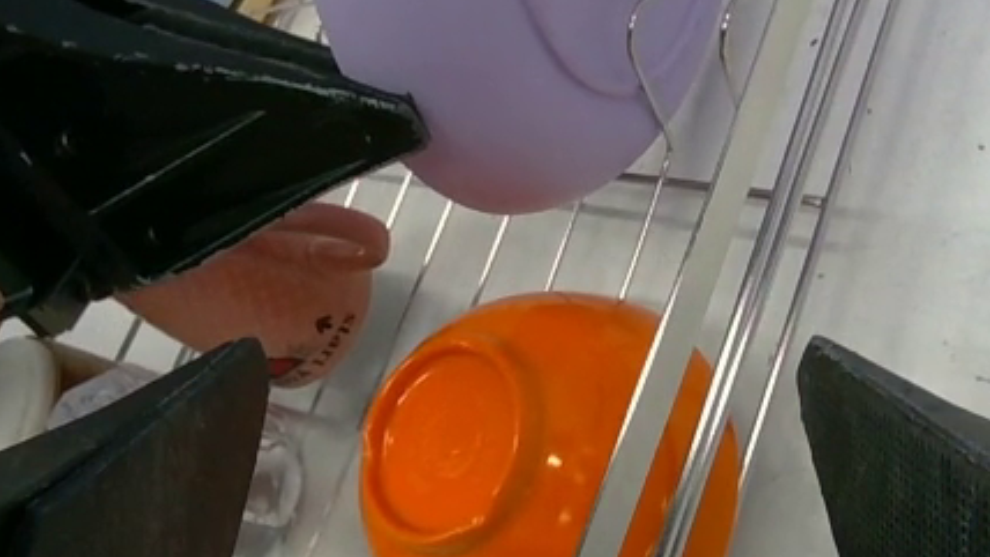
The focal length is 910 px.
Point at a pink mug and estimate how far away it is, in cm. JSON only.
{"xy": [292, 287], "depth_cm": 32.6}
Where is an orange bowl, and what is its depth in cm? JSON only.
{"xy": [493, 431], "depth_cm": 22.6}
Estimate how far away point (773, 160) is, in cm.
30.7
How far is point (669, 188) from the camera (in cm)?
32.7
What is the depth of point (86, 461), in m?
0.094
